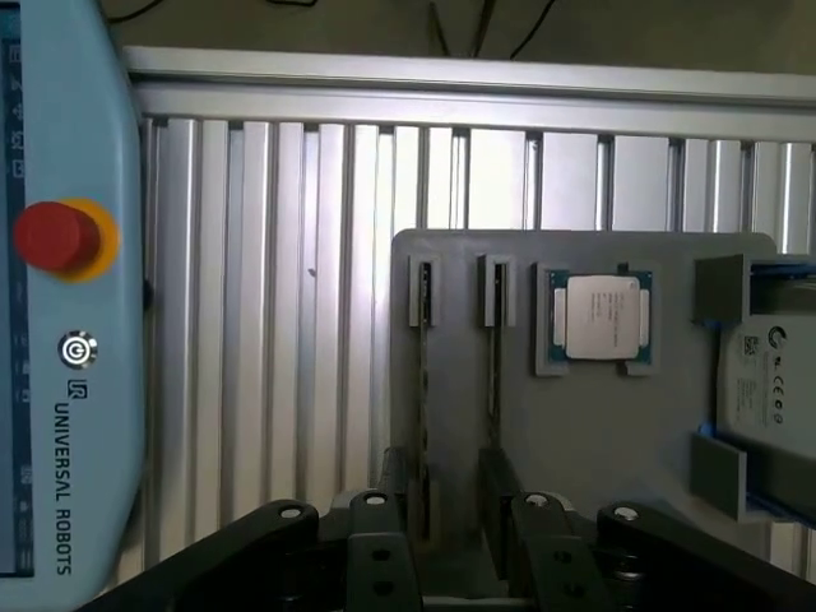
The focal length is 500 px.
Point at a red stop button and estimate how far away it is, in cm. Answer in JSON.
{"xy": [55, 235], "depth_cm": 20.5}
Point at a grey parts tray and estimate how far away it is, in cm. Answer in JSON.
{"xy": [596, 434], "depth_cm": 26.6}
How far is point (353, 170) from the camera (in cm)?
27.0
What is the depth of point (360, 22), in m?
1.110
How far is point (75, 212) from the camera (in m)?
0.208
